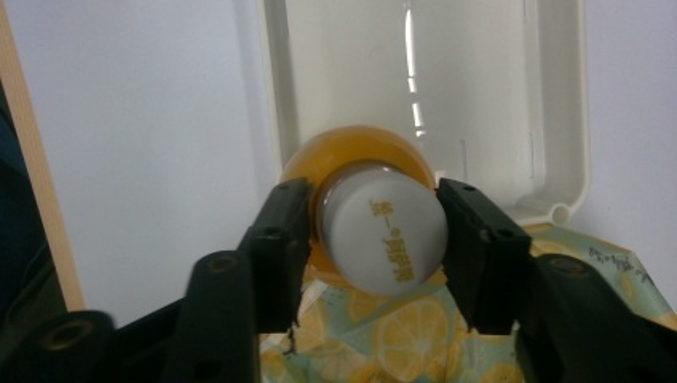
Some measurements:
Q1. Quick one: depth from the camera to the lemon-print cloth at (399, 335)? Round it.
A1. 18 cm

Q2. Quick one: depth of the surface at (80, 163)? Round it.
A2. 23 cm

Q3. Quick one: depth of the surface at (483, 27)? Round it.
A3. 25 cm

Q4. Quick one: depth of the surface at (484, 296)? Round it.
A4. 7 cm

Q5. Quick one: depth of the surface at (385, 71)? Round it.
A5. 24 cm

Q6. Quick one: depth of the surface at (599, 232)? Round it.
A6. 28 cm

